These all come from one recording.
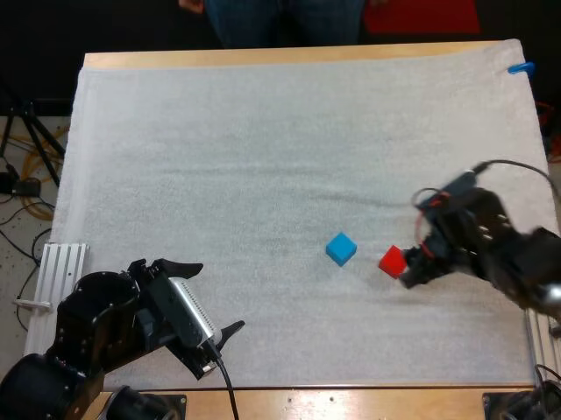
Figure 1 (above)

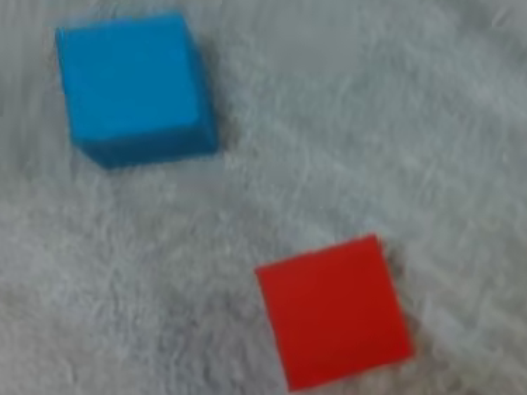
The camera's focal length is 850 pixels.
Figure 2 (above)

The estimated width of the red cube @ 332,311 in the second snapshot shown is 41 mm.
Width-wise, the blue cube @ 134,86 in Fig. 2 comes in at 48 mm.
